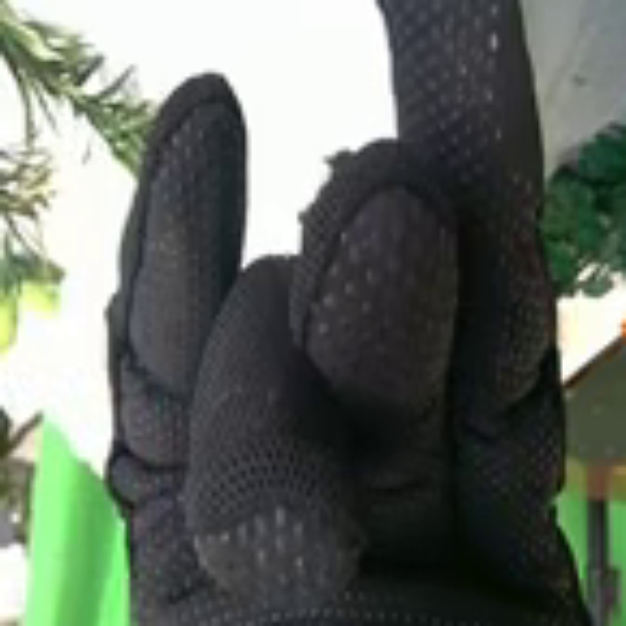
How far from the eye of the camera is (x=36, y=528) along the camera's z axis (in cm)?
130.7

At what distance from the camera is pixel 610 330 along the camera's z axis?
0.178 m

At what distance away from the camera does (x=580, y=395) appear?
23.6 centimetres

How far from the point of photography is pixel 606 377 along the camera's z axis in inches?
8.38
